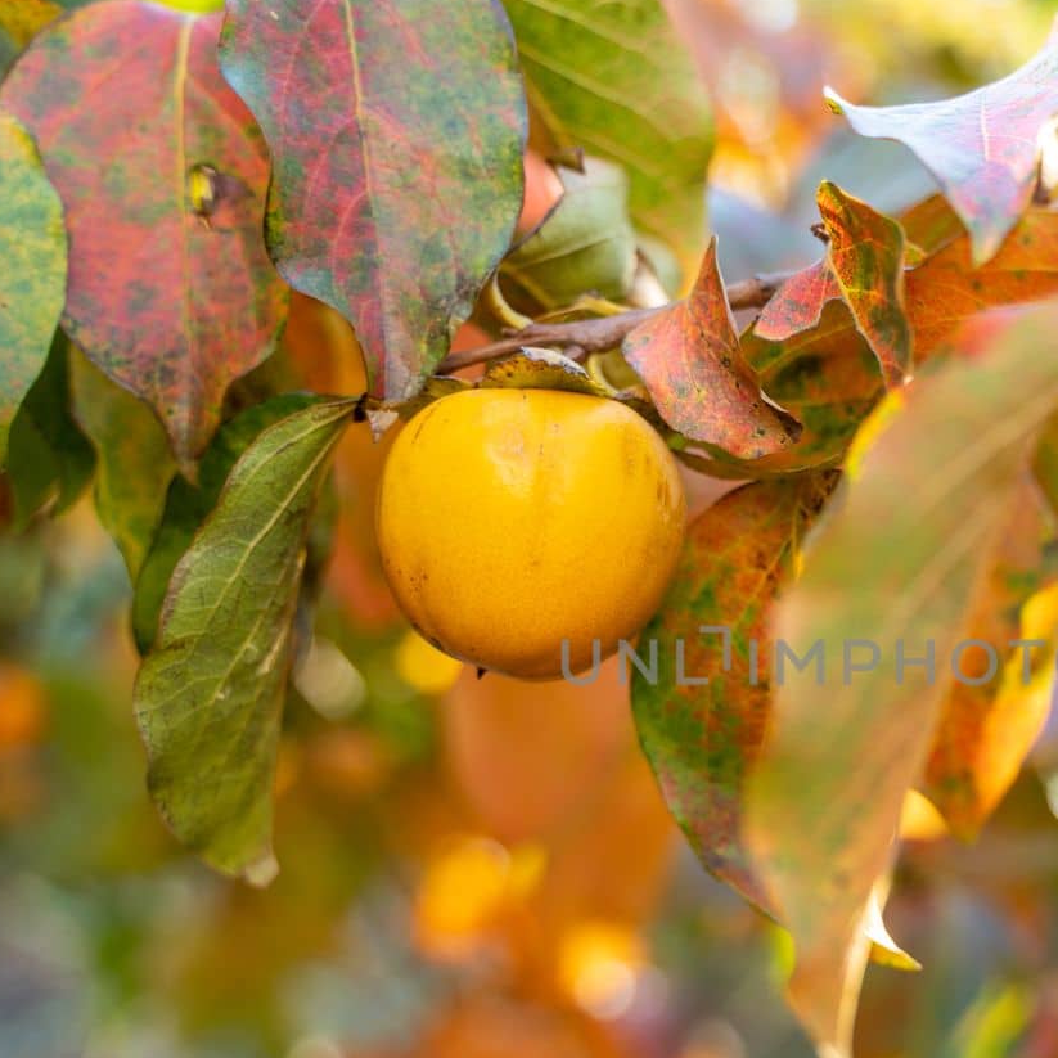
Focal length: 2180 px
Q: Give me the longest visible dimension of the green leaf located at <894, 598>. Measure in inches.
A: It's 4.7 inches long.
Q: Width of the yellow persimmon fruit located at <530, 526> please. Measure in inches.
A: 2.3 inches, roughly.
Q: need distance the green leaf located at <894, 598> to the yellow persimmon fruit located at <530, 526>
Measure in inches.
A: About 4.4 inches apart.
